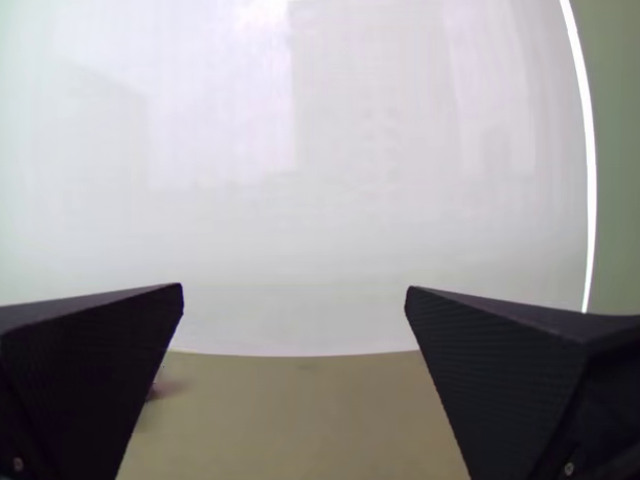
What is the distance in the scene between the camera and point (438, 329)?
0.091m

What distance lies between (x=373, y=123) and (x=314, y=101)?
0.341 feet

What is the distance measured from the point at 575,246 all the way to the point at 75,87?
3.436ft

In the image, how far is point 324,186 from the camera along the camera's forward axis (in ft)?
1.888

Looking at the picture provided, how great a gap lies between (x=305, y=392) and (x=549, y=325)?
0.465 metres

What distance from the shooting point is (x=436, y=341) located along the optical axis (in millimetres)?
91

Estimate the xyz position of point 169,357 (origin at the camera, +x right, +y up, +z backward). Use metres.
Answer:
(-0.257, -0.211, -0.568)

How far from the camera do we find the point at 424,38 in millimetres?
534

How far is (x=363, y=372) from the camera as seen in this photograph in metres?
0.519

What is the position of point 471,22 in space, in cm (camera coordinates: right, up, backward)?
(28.6, 38.7, -52.7)

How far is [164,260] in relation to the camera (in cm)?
59.5

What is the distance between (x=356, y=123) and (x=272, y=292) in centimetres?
31.1

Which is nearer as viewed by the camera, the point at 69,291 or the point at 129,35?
the point at 129,35

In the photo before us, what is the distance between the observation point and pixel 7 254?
59.7 cm

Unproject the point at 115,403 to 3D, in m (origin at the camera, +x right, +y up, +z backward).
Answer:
(-0.045, -0.038, -0.066)

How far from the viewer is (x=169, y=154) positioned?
1.861 ft

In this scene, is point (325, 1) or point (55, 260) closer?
point (325, 1)

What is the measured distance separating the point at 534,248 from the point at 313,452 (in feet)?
1.707

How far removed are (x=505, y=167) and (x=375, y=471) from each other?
20.42 inches

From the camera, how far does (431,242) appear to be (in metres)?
0.587

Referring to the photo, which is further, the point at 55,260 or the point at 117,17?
the point at 55,260
